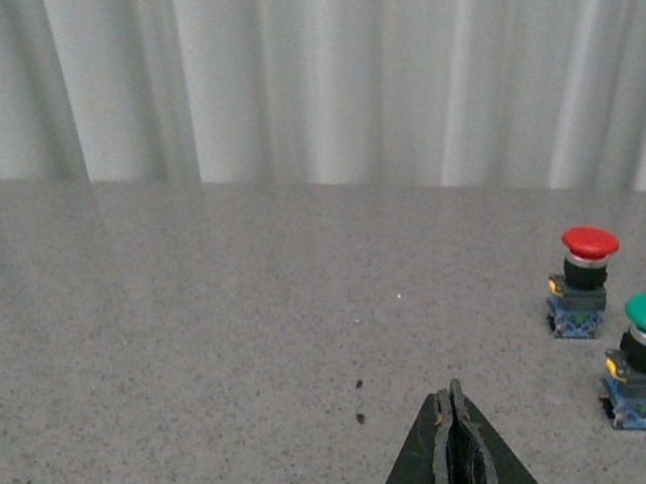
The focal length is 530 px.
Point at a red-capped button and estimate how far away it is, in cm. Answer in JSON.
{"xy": [593, 244], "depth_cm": 35.1}
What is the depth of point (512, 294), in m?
0.439
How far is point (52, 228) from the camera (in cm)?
56.2
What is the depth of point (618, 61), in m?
0.622
